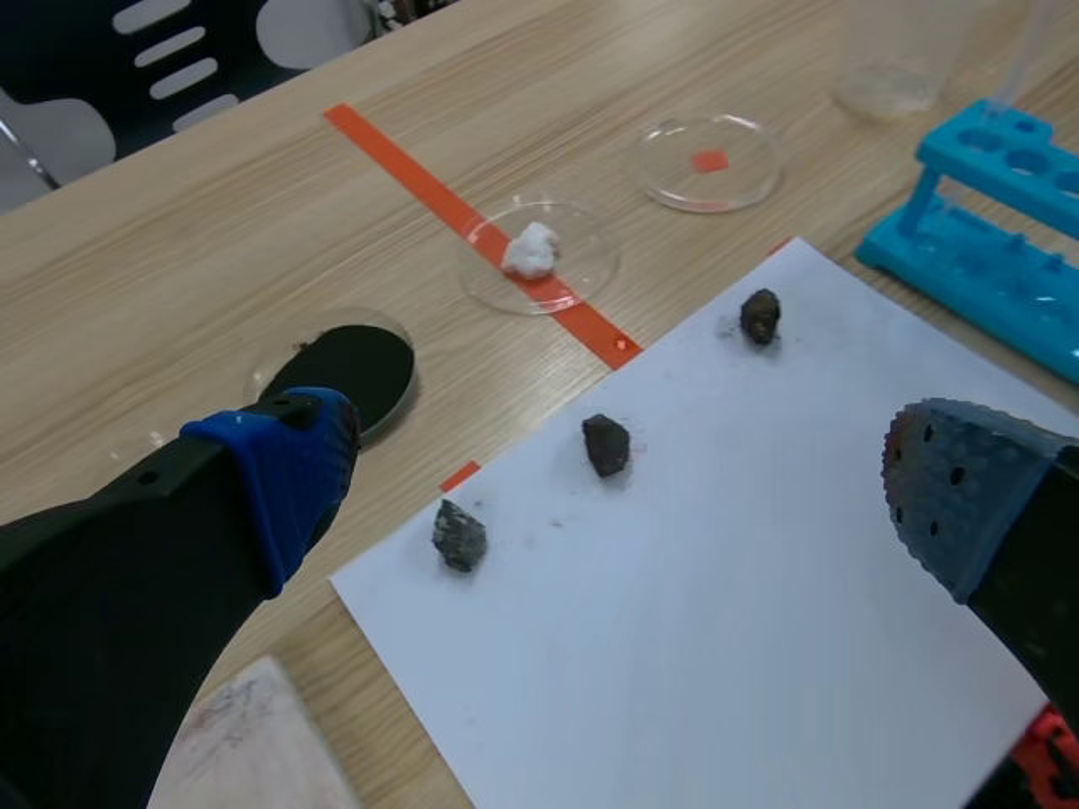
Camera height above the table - 26 cm
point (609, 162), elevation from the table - 0 cm
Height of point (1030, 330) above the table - 2 cm
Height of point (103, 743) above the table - 19 cm
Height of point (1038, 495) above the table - 19 cm
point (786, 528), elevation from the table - 0 cm
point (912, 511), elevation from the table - 16 cm
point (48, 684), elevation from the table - 20 cm
